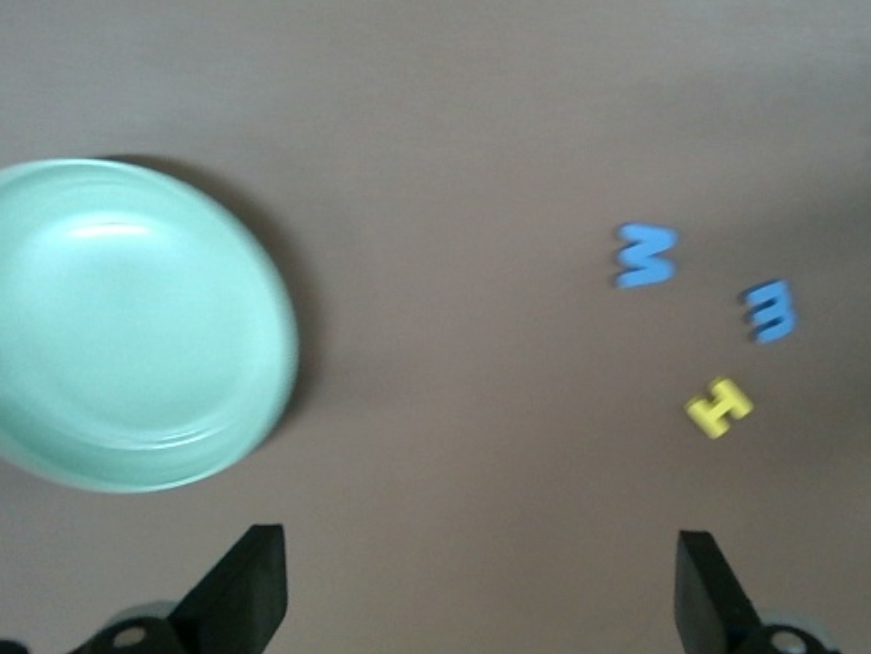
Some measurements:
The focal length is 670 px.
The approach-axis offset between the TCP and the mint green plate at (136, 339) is 0.234m.
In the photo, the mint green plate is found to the left of the gripper.
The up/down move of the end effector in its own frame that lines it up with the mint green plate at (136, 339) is 0.025m up.
